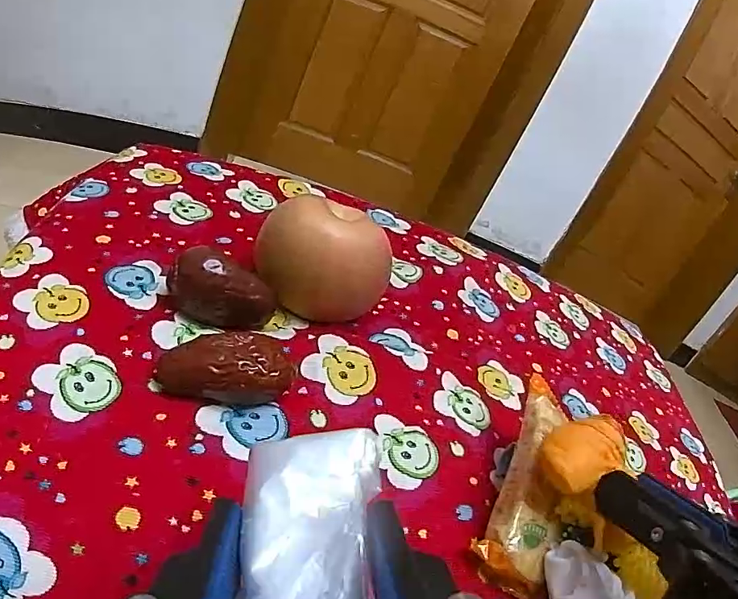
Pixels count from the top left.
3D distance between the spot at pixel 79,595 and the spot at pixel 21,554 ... 0.025 m
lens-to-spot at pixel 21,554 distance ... 0.114 m
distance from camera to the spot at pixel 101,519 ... 0.137 m
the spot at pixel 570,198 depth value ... 1.722 m
